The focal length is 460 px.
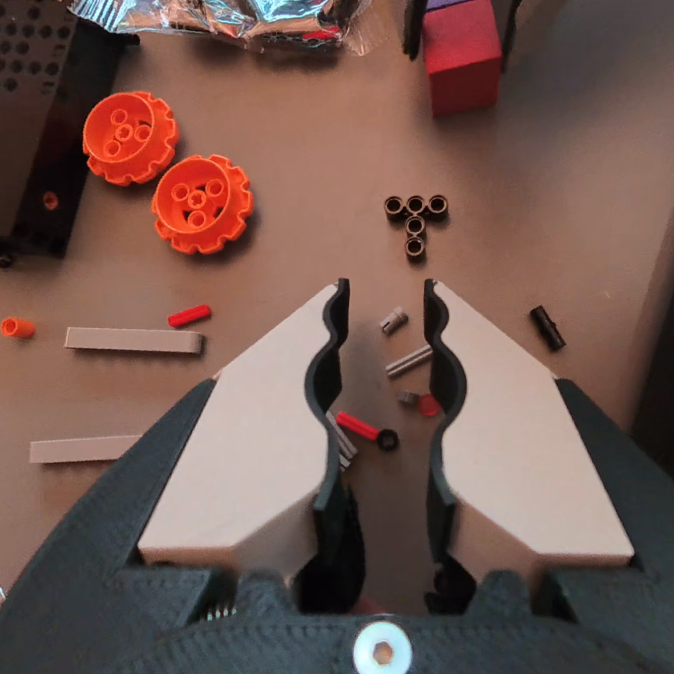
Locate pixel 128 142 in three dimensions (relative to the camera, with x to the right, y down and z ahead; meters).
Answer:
(-0.082, -0.078, 0.195)

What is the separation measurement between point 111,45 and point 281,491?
0.725 ft

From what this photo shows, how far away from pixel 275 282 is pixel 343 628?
14.2cm

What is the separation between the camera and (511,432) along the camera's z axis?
3.08 inches

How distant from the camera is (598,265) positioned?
0.153 meters

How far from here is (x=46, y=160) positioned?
0.627 ft

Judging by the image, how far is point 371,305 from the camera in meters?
0.171

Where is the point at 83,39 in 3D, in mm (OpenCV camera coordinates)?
(-100, -119, 196)

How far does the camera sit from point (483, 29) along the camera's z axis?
0.152 meters

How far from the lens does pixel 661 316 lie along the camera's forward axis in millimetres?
145

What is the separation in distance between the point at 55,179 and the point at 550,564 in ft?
0.708

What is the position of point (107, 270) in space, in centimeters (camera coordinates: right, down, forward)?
(-9.2, -2.7, 20.0)

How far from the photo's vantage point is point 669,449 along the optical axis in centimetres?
12.5

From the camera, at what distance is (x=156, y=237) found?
0.197 m

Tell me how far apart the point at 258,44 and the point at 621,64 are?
0.142 meters

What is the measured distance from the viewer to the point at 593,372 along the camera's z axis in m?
0.148
